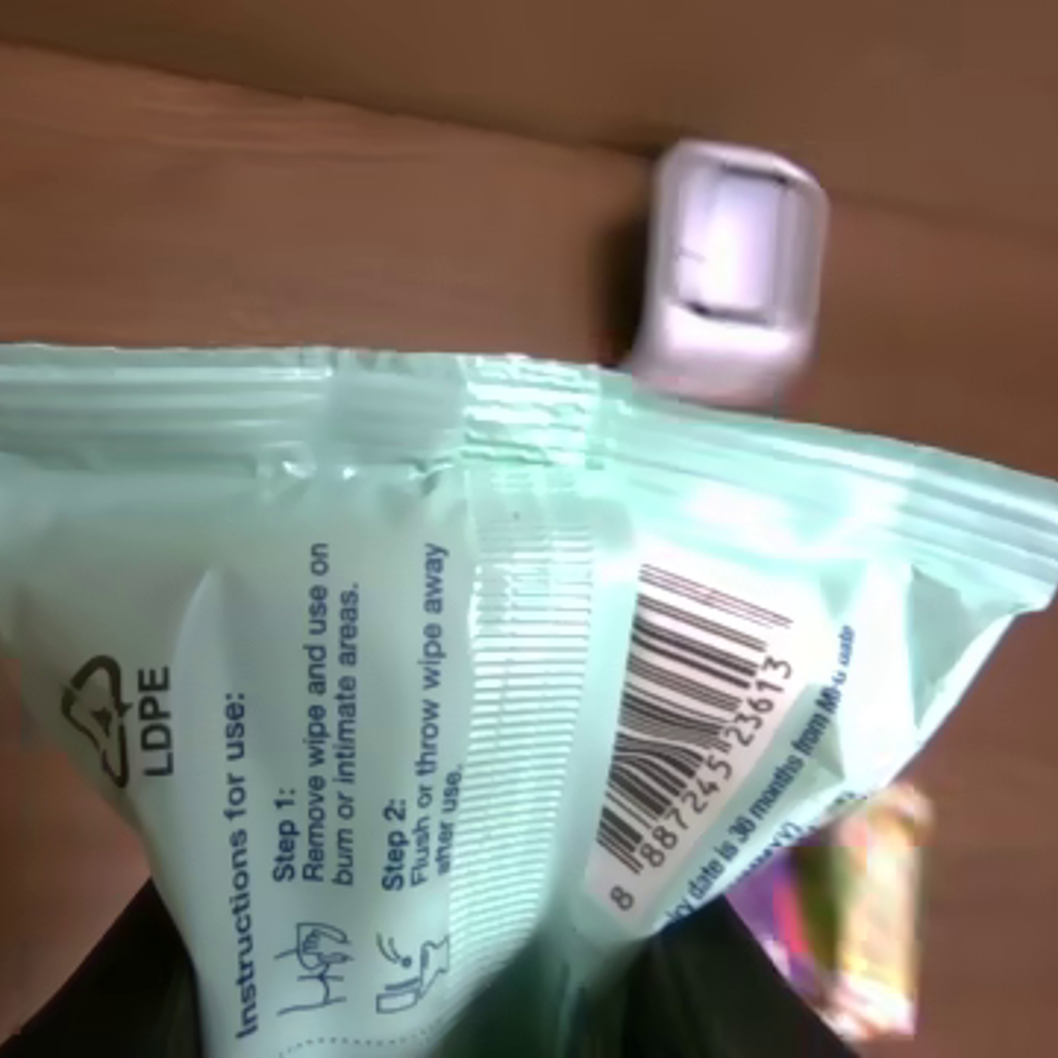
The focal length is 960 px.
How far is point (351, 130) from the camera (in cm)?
57.4
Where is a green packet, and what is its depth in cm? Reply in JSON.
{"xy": [486, 630], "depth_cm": 7.3}
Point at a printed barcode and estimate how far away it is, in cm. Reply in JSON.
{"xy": [700, 648], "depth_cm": 8.0}
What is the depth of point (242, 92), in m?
0.563
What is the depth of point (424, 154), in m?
0.582
